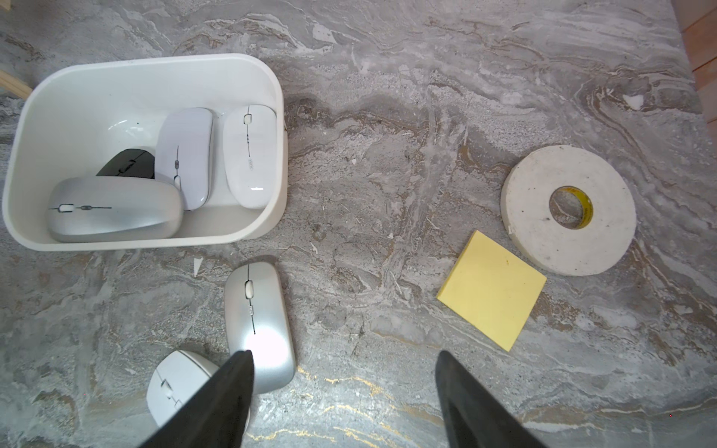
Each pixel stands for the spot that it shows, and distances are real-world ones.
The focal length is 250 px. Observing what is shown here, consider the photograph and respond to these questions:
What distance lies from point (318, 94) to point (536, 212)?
26.4cm

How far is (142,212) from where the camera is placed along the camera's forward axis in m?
0.23

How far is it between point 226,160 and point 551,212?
0.34 m

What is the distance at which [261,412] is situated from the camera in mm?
237

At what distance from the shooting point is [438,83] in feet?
0.96

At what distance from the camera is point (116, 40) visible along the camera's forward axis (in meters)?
0.33

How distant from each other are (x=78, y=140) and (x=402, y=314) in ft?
1.23

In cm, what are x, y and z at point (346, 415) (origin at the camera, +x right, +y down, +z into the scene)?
(0.2, 16.9, 23.3)

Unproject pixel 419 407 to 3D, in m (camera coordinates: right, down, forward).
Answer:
(0.070, 0.161, 0.232)

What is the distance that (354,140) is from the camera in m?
0.28

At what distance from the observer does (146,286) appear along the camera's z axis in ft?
0.87

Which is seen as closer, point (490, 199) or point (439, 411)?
point (439, 411)

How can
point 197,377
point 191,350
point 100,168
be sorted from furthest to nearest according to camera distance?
point 100,168, point 191,350, point 197,377

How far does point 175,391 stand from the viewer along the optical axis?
220 mm

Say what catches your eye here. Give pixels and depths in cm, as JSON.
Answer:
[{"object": "grey stone table", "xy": [388, 115], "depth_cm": 28.8}, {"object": "white rounded plastic storage box", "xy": [96, 108], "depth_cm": 26.9}]

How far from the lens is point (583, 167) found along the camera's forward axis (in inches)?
10.13

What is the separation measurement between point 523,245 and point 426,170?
117 millimetres

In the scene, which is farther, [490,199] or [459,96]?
[459,96]
